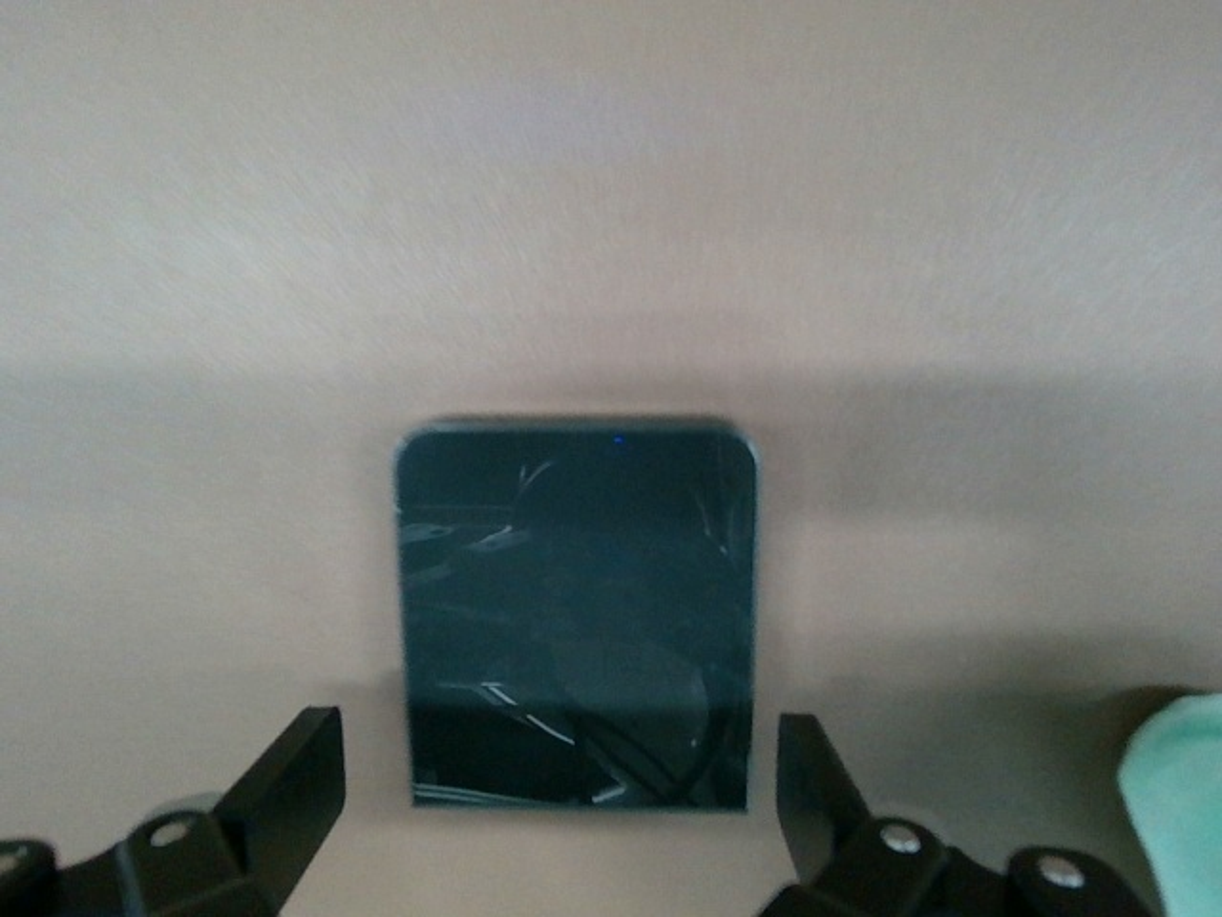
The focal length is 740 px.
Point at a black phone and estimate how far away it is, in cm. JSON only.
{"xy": [575, 612], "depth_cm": 15.8}
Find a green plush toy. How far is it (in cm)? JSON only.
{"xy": [1177, 784], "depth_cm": 15.1}
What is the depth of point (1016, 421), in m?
0.15
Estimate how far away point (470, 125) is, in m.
0.15
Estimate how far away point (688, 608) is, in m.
0.16
